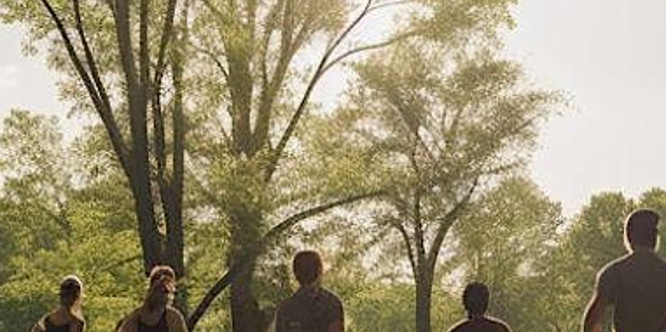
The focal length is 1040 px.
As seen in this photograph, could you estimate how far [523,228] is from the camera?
50.2 m

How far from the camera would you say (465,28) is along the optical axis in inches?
1378

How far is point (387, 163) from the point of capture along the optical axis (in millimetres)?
40632

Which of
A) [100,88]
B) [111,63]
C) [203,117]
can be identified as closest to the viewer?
[100,88]

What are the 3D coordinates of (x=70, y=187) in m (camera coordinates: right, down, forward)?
(-13.78, 1.12, 55.69)

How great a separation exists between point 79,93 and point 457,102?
15.6m

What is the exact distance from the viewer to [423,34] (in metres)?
33.4

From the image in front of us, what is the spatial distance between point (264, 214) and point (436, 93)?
2040cm

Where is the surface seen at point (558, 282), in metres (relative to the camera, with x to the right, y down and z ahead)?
(13.57, 6.97, 61.94)

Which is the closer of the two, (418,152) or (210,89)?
(210,89)

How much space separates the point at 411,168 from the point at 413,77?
4067 millimetres

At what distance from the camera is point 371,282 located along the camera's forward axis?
41149 mm

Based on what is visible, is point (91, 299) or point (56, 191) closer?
point (91, 299)

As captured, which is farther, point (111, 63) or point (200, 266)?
point (200, 266)

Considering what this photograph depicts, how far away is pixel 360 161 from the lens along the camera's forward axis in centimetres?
3209

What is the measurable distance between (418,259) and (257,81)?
46.6 feet

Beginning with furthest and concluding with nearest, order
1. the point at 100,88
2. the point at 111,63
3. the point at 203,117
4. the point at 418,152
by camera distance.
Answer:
the point at 418,152 → the point at 203,117 → the point at 111,63 → the point at 100,88

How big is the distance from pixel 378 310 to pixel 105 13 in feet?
183

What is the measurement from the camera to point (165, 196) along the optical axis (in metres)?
22.6

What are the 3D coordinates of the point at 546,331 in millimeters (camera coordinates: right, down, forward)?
(13687, 10564, 66194)

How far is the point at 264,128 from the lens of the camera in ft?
108

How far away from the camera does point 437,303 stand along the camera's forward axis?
5891cm

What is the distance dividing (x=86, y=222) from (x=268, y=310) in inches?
252
